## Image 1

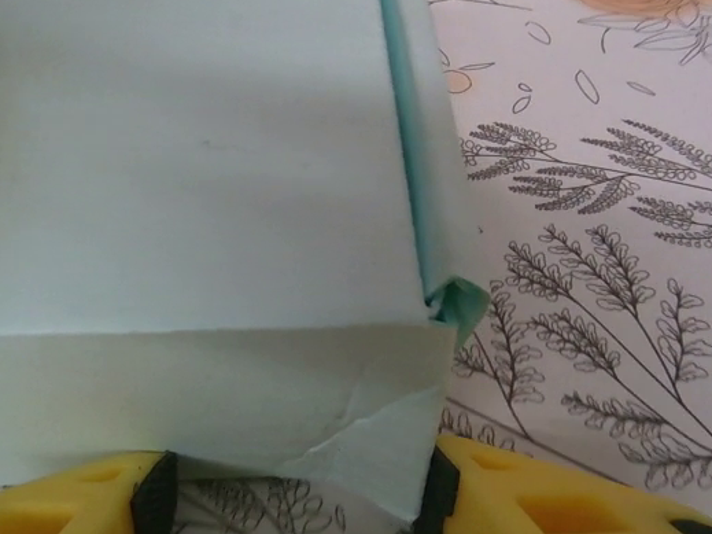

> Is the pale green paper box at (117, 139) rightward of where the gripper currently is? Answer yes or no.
No
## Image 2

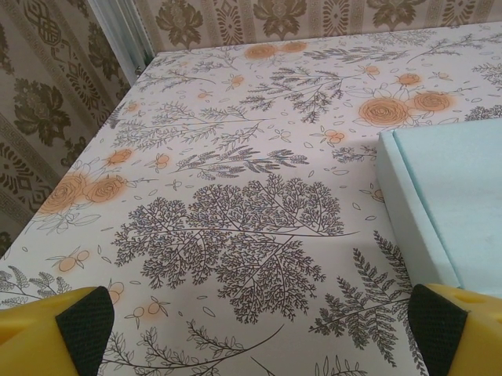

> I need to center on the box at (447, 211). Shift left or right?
Right
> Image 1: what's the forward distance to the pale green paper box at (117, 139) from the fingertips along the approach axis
0.6 in
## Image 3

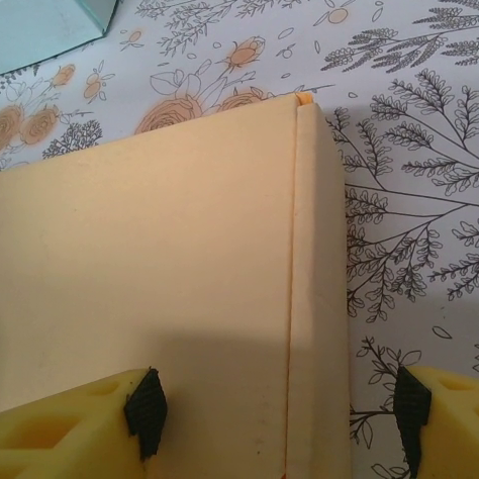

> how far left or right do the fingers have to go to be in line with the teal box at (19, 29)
6.5 in left
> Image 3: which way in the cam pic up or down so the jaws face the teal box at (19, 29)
Up
